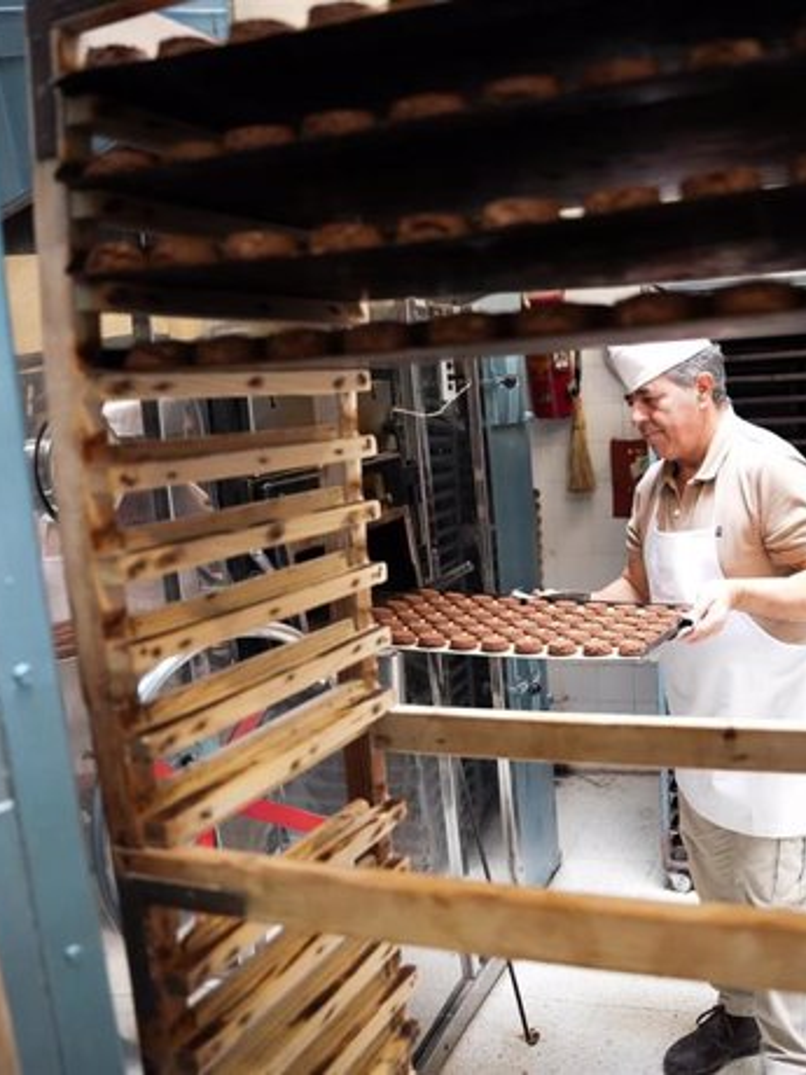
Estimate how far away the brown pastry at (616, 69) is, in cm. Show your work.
Opposite edges: (583, 78), (658, 64)
Physical size ~ 7.7 cm
Size in pixels = sqrt((658 - 583)**2 + (78 - 64)**2) = 76 px
Focal length ~ 940 px
Depth = focal length * physical size / size in pixels = 940 * 7.7 / 76 = 95.2 cm
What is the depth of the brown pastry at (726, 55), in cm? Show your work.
Opposite edges: (688, 57), (764, 50)
Physical size ~ 7.5 cm
Size in pixels = sqrt((764 - 688)**2 + (57 - 50)**2) = 76 px
Depth = focal length * physical size / size in pixels = 940 * 7.5 / 76 = 92.8 cm
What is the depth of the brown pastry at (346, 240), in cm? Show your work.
Opposite edges: (308, 240), (382, 232)
Physical size ~ 8.2 cm
Size in pixels = sqrt((382 - 308)**2 + (240 - 232)**2) = 74 px
Depth = focal length * physical size / size in pixels = 940 * 8.2 / 74 = 104.2 cm
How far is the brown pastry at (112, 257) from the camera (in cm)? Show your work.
Opposite edges: (86, 265), (146, 258)
Physical size ~ 7.3 cm
Size in pixels = sqrt((146 - 86)**2 + (265 - 258)**2) = 60 px
Depth = focal length * physical size / size in pixels = 940 * 7.3 / 60 = 114.4 cm
